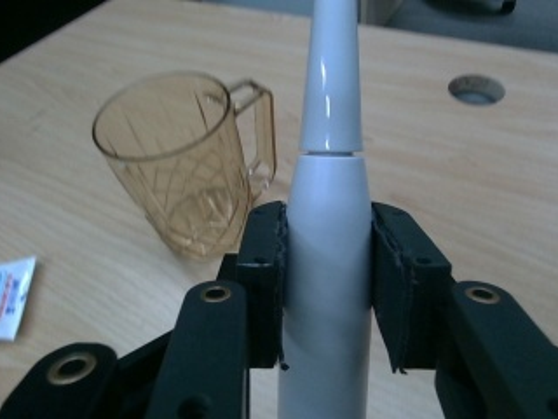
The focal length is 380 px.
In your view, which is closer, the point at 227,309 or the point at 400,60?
the point at 227,309

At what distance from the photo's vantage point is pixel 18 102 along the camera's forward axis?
16.98 inches

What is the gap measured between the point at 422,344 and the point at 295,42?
42.1 cm

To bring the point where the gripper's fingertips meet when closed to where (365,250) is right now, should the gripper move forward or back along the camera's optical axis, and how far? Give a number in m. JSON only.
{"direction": "back", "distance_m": 0.020}

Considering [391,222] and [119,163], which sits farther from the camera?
[119,163]

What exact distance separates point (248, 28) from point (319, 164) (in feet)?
1.45

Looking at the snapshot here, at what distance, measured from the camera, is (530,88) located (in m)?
0.33

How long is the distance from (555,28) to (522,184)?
5.061 ft

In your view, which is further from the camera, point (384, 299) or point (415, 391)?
point (415, 391)

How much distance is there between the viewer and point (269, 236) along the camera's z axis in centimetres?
8.6

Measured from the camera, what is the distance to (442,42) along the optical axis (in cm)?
39.9

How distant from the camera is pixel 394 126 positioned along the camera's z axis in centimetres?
32.5

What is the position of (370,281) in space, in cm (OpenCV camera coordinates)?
(2.3, 1.8, 9.5)

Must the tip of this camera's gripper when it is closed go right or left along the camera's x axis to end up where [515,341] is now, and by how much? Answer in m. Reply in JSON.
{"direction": "right", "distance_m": 0.024}

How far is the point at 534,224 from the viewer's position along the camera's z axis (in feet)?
0.81

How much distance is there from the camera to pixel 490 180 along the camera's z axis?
0.27 metres

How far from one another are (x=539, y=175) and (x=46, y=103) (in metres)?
0.48

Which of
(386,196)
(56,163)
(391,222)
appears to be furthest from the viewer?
(56,163)

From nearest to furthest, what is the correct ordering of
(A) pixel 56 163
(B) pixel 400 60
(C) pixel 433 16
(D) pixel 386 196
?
(D) pixel 386 196 → (A) pixel 56 163 → (B) pixel 400 60 → (C) pixel 433 16

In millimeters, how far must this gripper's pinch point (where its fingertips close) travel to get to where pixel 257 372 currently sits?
131

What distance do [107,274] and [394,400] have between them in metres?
0.20

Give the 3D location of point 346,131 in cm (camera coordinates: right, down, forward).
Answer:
(1.6, -1.9, 9.1)

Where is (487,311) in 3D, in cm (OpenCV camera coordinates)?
(3.6, 1.8, 6.4)

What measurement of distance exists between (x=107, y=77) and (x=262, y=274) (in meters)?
0.44

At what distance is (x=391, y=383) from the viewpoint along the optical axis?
7.81 inches

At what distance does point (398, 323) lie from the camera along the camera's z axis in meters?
0.08

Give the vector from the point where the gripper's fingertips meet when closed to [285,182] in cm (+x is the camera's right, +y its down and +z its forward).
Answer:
(-0.8, -3.0, 18.8)
